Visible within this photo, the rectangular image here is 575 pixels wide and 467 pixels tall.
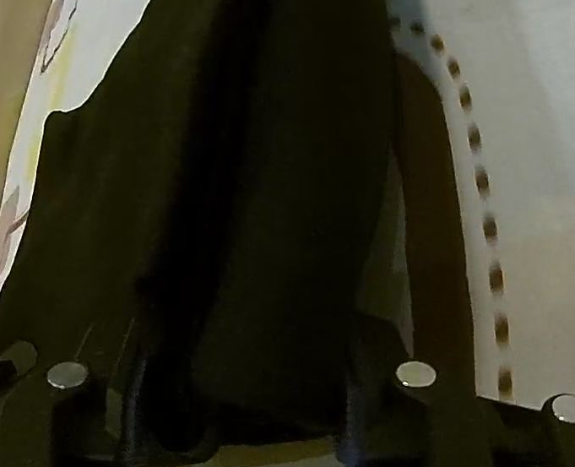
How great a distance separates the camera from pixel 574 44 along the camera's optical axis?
0.105m

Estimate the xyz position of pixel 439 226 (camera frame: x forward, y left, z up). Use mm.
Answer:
(134, -40, 1)

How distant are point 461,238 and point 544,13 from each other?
0.062 m

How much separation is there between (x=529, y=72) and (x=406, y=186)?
48mm

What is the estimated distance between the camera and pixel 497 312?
11.5 centimetres

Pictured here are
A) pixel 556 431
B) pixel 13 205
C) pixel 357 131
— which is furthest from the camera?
pixel 13 205

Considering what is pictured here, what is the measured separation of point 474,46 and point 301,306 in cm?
8.7

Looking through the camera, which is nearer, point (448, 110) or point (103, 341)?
point (103, 341)

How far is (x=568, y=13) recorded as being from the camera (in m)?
0.106

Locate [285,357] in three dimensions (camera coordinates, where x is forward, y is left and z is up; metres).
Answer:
(0.095, 0.000, -0.023)

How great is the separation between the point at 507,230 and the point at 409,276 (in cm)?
3.2

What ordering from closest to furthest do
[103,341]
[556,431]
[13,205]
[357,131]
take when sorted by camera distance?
1. [556,431]
2. [103,341]
3. [357,131]
4. [13,205]

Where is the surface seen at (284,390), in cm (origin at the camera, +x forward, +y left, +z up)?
(9.2, 0.0, -2.9)

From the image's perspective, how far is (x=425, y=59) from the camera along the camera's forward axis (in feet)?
0.479

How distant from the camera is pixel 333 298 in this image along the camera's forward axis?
10.3cm

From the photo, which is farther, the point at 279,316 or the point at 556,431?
the point at 279,316

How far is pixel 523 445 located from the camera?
0.234ft

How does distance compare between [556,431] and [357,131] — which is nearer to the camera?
[556,431]

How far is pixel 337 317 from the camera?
0.101 meters

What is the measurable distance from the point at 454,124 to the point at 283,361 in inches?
3.16

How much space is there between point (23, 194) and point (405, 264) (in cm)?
83.9

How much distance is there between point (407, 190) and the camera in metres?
0.145

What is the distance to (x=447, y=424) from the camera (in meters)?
0.072
